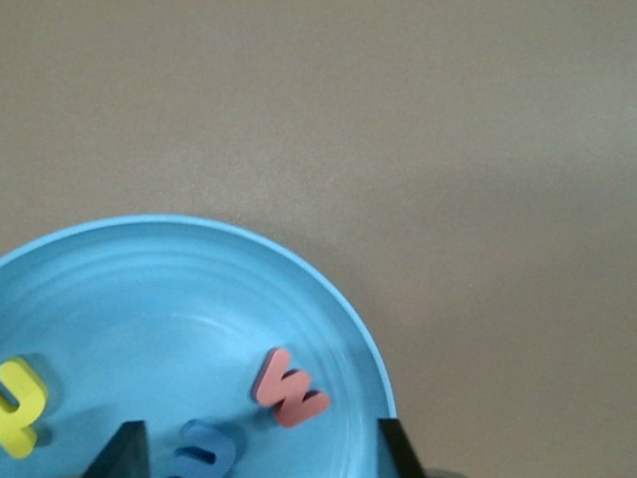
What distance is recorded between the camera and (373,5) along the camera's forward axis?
23.3 cm

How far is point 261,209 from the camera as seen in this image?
0.212 m

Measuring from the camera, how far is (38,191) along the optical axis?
0.603ft

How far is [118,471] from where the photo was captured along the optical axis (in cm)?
12.2

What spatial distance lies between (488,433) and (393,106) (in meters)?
0.175

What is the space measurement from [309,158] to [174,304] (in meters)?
0.090

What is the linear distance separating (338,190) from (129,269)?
0.100 meters

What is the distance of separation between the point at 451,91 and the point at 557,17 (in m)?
0.081

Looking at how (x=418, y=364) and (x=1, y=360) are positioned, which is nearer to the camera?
(x=1, y=360)

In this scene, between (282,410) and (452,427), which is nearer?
(282,410)

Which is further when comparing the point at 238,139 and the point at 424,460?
the point at 424,460

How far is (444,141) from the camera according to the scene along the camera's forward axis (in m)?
0.243

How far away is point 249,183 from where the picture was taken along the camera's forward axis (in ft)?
0.693

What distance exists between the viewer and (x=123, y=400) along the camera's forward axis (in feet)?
0.616

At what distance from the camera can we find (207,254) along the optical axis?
19.3cm

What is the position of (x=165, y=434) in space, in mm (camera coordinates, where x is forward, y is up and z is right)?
(193, -83, -65)

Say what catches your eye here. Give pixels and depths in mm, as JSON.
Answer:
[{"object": "yellow letter", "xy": [4, 405], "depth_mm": 168}, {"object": "blue letter", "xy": [198, 467], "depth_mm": 188}]

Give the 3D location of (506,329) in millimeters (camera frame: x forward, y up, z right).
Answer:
(251, -48, 99)
